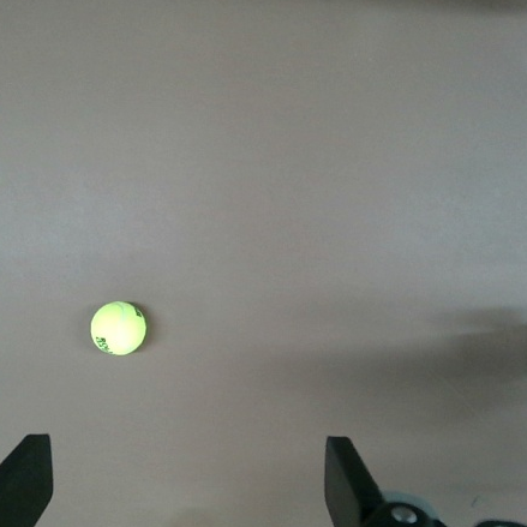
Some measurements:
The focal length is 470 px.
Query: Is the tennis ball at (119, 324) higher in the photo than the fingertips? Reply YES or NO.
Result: YES.
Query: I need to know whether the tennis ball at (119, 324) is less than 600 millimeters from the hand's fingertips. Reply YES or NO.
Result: YES.
